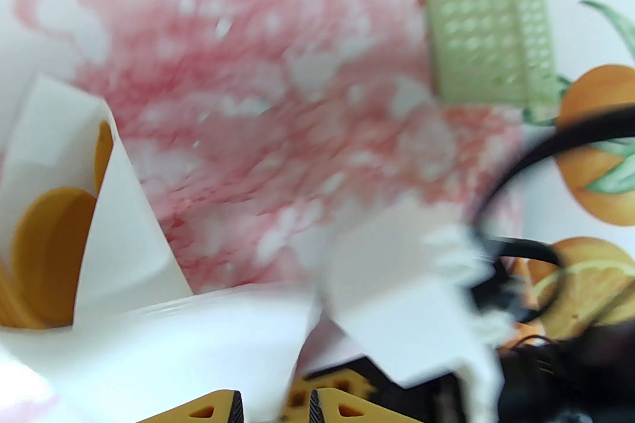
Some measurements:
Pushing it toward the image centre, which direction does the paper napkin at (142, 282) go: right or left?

right

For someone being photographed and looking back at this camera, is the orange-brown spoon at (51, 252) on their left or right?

right

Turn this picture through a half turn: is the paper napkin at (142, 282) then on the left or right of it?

right

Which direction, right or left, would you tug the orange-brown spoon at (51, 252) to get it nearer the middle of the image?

right

